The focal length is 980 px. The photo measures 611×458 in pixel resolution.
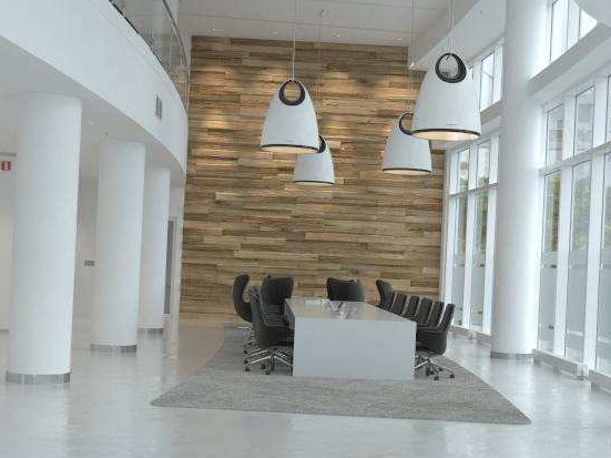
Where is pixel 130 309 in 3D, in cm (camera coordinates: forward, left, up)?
(1444, 256, -119)

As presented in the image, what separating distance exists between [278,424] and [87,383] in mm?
3108

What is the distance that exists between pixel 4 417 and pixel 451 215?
52.8 feet

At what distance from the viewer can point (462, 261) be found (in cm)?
2228

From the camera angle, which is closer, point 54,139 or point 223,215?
point 54,139

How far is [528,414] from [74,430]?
14.7ft

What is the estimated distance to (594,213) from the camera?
13.6 m

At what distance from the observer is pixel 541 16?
16147mm

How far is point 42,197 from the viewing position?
1053 centimetres

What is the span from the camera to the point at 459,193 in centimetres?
2226

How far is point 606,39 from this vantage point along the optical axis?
11.9 m

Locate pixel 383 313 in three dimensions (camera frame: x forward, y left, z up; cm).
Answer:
(1423, -113, -123)

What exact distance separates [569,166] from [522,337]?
2.87 meters

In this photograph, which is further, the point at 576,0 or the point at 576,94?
the point at 576,94

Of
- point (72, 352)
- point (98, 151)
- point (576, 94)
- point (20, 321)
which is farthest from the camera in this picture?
point (98, 151)

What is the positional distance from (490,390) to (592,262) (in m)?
3.23

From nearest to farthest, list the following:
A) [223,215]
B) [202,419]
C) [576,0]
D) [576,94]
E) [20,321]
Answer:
1. [576,0]
2. [202,419]
3. [20,321]
4. [576,94]
5. [223,215]

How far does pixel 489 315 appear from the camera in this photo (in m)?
19.9

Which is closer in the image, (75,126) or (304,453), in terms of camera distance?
(304,453)

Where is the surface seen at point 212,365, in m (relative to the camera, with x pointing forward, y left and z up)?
(12.90, 1.22, -1.79)

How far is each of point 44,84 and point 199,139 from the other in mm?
13306

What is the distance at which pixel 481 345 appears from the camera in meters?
18.7

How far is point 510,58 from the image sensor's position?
16166mm
